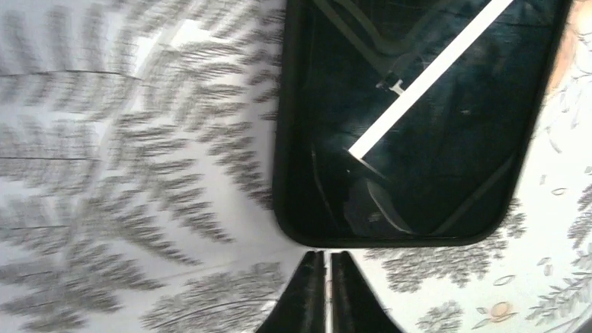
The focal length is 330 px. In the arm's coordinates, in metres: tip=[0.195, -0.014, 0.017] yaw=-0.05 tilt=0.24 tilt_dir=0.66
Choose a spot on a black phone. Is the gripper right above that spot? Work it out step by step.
Black phone: at (421, 44)
Spot straight below the gripper: (324, 258)
Offset right in the image ≈ 0.028 m
Offset up in the image ≈ 0.061 m
Image right, in the arm's axes = (cos(yaw), sin(yaw)) = (cos(-0.05), sin(-0.05)) = (0.999, -0.050)
Image up, in the arm's axes = (-sin(yaw), cos(yaw)) = (0.050, 0.999)
Move = offset right · image right + offset up · image up = 0.028 · (0.999, -0.050) + 0.061 · (0.050, 0.999) = (0.031, 0.060) m
Goal = tip + move = (0.195, -0.014) + (0.031, 0.060) = (0.226, 0.046) m
Distance to move = √(0.031² + 0.060²) = 0.068 m
Lined up (within 0.02 m)? 0.068 ≥ 0.02, so no
